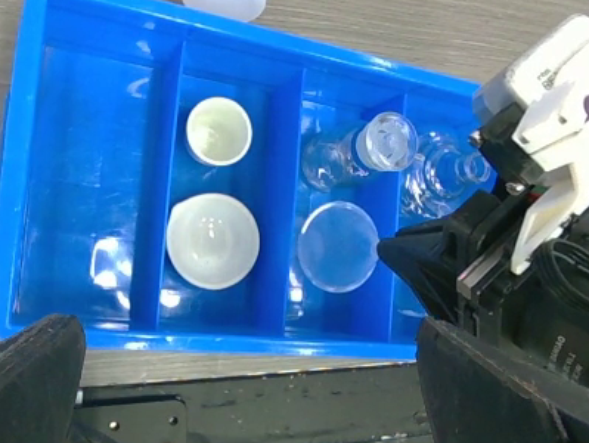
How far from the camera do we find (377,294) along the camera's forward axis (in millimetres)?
424

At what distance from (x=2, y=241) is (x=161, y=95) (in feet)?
0.53

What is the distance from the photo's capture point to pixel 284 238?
387mm

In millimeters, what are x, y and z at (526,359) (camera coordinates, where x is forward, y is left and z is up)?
(241, -96, -57)

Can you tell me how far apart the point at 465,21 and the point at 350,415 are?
35.9cm

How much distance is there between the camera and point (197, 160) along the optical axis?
389mm

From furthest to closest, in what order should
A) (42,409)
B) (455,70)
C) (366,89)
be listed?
(455,70) > (366,89) > (42,409)

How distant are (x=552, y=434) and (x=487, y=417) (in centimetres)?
2.2

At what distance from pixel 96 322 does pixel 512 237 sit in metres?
0.27

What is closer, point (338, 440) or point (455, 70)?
point (338, 440)

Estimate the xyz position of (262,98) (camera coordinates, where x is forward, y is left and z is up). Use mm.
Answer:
(440, 25, 92)

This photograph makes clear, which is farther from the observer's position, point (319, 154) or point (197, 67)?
point (319, 154)

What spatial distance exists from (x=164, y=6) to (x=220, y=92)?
0.335 ft

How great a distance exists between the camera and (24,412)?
10.7 centimetres

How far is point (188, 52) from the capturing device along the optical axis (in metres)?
0.38

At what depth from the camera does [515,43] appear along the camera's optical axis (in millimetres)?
561

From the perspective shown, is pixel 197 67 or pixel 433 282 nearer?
pixel 433 282

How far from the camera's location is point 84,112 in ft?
1.27

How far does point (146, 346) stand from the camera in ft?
1.02

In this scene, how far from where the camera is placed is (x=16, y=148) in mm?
293

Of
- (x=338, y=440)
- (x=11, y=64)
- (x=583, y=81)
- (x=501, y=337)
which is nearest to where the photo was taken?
(x=583, y=81)

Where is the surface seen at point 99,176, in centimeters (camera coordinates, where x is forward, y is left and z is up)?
(38.9, 13.3, 3.0)

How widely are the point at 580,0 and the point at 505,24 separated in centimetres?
10.6
